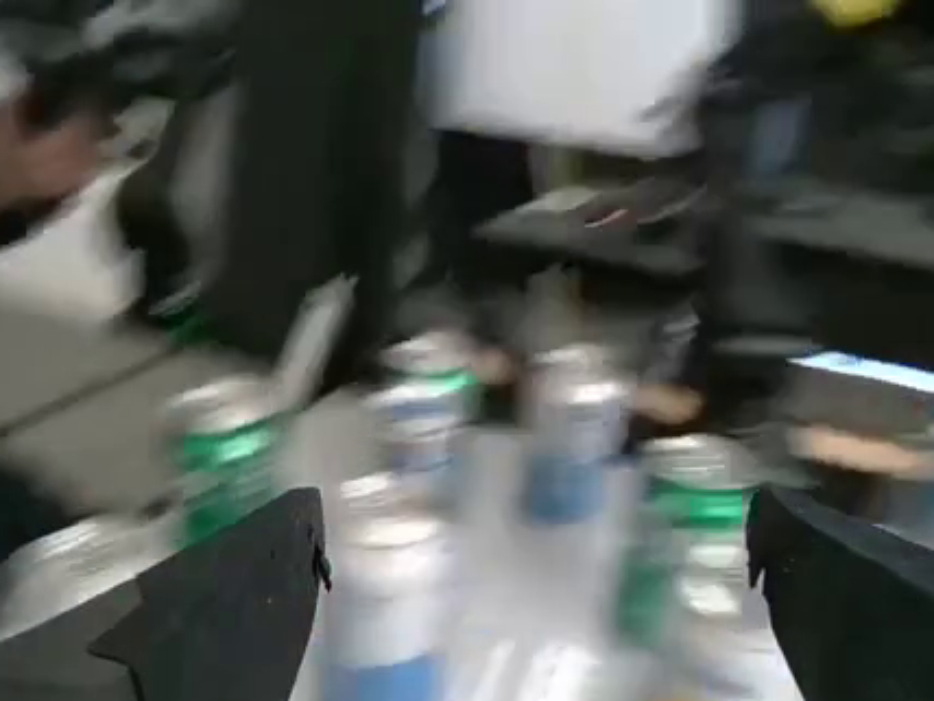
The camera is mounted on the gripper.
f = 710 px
if the gripper stays where it is, does the green can at (697, 468) have to go left to line up with it? -> yes
Say right or left: where are the gripper jaws relative to the blue-and-white can at (577, 389) in the photo? -> left
